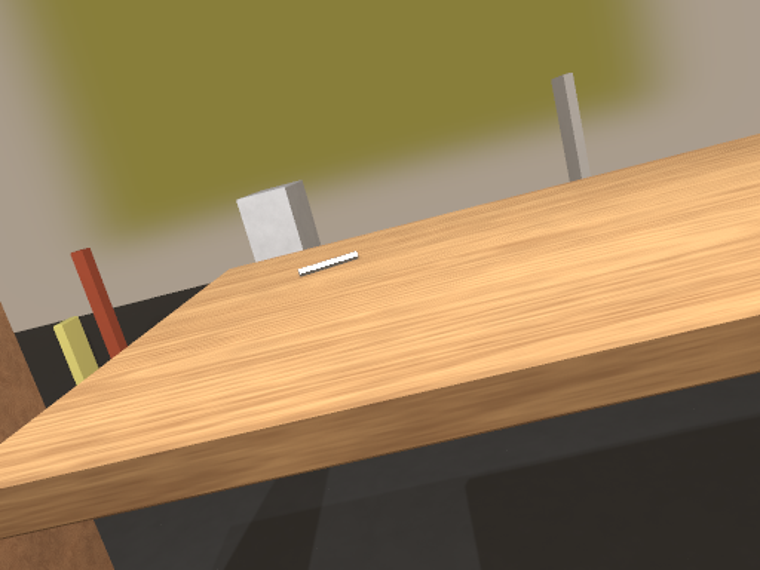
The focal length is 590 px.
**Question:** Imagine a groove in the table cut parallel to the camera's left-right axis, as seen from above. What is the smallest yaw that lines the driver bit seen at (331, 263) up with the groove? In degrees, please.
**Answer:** 18

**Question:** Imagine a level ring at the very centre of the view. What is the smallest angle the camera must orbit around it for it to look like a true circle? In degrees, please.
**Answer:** 77

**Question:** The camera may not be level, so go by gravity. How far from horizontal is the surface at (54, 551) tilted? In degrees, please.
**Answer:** 90

